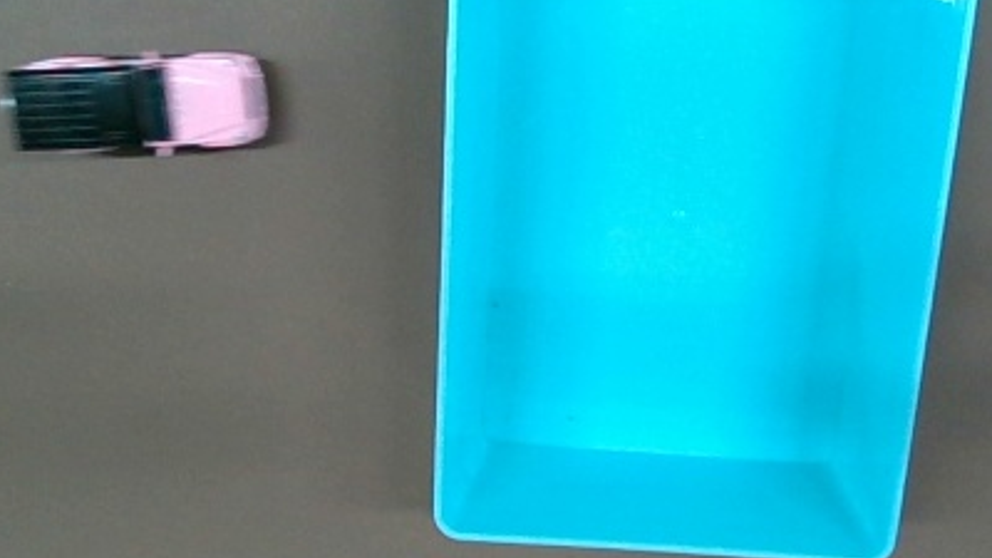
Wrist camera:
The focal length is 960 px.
the black roof, width
Use mm.
43mm

Whats the length of the black roof
Use mm.
86mm

What's the 3D distance the black roof located at (95, 105) to the turquoise bin located at (700, 100), in mm?
330mm

